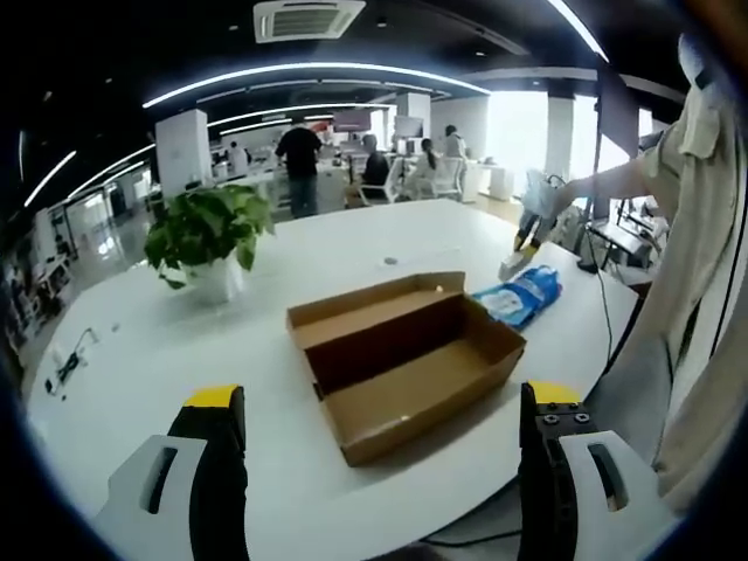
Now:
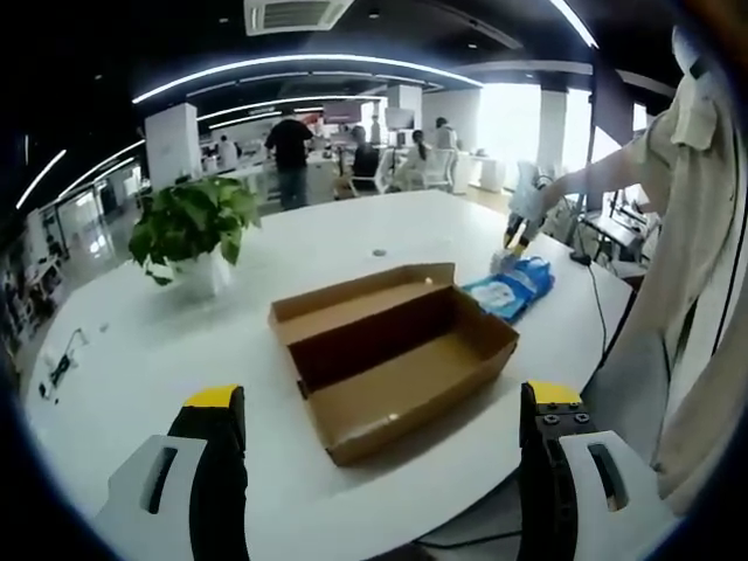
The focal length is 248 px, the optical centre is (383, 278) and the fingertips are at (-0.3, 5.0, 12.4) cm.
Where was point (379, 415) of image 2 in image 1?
[391, 416]
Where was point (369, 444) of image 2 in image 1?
[382, 445]
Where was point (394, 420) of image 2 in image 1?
[406, 421]
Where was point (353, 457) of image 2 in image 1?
[366, 457]
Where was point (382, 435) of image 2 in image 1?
[394, 436]
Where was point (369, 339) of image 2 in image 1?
[383, 344]
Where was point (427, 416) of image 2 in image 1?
[437, 418]
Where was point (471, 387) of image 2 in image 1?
[480, 391]
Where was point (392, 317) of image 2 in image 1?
[404, 323]
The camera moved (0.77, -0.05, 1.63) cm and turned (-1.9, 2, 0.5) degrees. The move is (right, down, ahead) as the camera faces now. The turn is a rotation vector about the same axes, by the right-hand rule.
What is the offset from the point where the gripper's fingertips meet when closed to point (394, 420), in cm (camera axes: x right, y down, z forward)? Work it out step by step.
Same point in image 1: (406, 421)
Lens distortion: too large to triangulate
Estimated depth ≈ 21.8 cm
Right of the camera ≈ 1.1 cm
Down from the camera ≈ 14.2 cm
From the fingertips = (right, down, depth) - fingertips = (1.1, 14.2, 21.8) - (-0.3, 5.0, 12.4) = (1.4, 9.2, 9.4) cm
Would the fingertips close on that exact spot? no
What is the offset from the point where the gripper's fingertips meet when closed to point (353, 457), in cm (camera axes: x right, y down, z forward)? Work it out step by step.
Same point in image 1: (366, 457)
Lens distortion: noticeable, but triangulation still works here
Corrected for the turn = (366, 457) rotated by (1.9, -2, -0.5) degrees = (359, 445)
Parallax in y = 445 - 457 = -12 px
Pixels from centre = 445 - 278 = 167 px
Depth = (focal length * move down - pixels from centre * move ahead) / parallax = (248 * (-0.05) - 167 * 1.63) / (-12) = (-12.4 - 272.21) / (-12) = -284.61 / (-12) = 23.7 cm
Right of the camera ≈ -3.6 cm
Down from the camera ≈ 21.4 cm
From the fingertips = (right, down, depth) - fingertips = (-3.6, 21.4, 23.7) - (-0.3, 5.0, 12.4) = (-3.3, 16.4, 11.3) cm
Would the fingertips close on that exact spot? no
